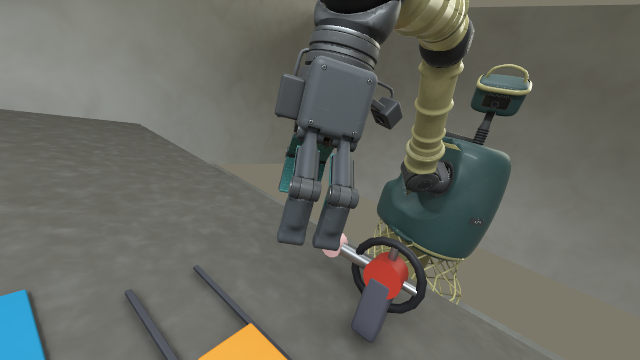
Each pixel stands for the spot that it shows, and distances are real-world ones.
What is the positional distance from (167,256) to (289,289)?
0.275 meters

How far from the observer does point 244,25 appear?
11.535 feet

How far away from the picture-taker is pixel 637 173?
255.6 centimetres

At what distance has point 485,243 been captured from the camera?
335.9 cm

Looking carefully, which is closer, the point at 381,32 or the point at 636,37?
the point at 381,32

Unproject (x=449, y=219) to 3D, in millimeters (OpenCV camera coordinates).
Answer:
(508, 155, 952)

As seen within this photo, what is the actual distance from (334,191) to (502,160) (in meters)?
0.998

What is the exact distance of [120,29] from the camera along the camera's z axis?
2.506m

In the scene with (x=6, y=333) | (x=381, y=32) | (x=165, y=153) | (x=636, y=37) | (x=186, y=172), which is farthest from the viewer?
(x=636, y=37)

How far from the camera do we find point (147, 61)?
9.103 ft

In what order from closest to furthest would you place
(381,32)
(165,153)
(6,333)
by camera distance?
(381,32) < (6,333) < (165,153)

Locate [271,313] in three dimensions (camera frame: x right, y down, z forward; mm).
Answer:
(-91, 250, 455)

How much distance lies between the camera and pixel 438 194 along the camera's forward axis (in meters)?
0.995

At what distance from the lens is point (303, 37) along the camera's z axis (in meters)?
4.462

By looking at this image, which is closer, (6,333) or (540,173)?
(6,333)

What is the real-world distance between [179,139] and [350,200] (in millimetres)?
3778

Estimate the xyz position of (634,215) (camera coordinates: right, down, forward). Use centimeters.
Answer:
(335.0, 37.8, 258.6)

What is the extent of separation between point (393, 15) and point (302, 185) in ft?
0.505

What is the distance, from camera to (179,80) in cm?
310.1

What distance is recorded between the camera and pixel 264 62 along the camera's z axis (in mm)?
3995

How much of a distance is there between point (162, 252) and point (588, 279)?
425.8 cm

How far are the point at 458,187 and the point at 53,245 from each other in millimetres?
1143

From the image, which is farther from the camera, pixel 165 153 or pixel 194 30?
pixel 194 30
